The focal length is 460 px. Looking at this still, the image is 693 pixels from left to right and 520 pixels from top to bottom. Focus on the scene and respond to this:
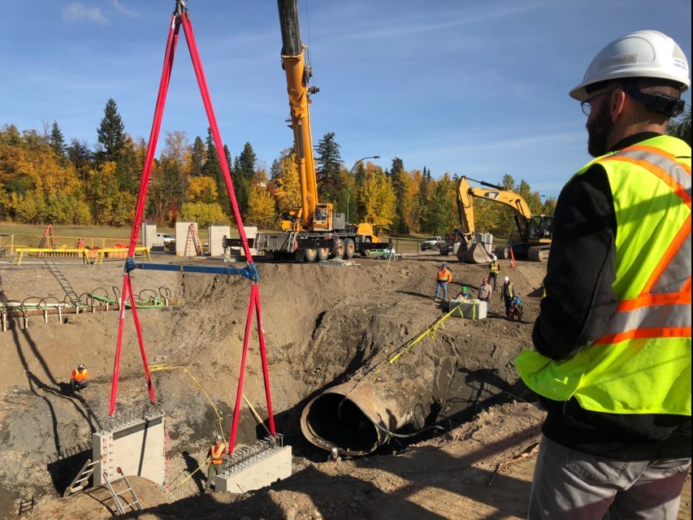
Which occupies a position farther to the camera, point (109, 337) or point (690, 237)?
point (109, 337)

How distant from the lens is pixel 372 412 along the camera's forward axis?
11.3 metres

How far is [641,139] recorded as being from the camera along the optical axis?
1.80 m

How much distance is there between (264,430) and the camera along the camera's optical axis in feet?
49.1

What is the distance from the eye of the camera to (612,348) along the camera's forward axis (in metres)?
1.67

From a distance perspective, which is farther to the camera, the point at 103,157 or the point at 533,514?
the point at 103,157

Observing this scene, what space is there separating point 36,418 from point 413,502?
36.3 ft

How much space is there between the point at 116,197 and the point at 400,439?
179 feet

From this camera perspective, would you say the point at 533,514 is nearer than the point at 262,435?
Yes

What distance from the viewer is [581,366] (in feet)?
5.66

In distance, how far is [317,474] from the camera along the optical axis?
639cm

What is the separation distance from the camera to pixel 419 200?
79.3 metres

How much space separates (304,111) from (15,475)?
1753 centimetres

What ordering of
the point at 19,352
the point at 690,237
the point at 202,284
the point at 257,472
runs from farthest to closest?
the point at 202,284 > the point at 19,352 > the point at 257,472 > the point at 690,237

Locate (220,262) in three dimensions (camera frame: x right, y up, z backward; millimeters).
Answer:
(-7226, -165, -26450)

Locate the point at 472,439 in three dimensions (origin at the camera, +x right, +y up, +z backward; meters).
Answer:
(2.08, -2.96, -7.63)

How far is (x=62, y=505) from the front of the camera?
8.16m

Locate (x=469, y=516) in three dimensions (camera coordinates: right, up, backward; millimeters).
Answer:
(1300, -2718, -4894)

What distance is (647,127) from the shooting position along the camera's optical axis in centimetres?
181

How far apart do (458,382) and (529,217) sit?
623 inches

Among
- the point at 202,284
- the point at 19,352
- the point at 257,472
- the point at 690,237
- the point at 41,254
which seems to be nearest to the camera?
the point at 690,237

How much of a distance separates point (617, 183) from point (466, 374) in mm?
12738

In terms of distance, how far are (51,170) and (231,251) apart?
38199 mm
